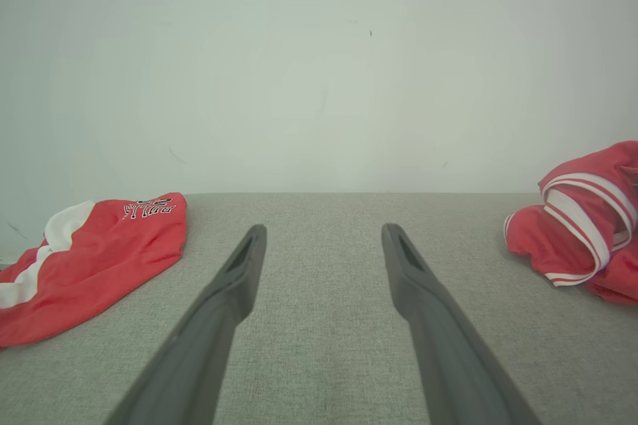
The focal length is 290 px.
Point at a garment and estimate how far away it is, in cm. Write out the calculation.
Pixel: (609, 229)
Edge pixels: (595, 294), (637, 141)
Size in pixels = sqrt((637 - 595)^2 + (294 - 141)^2) = 159 px
Actual size ≈ 14.9 cm
Distance from the camera = focal length * actual size / size in pixels = 290 * 14.9 / 159 = 27.2 cm
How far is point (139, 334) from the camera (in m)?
0.234
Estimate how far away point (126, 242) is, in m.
0.319
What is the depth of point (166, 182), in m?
0.648
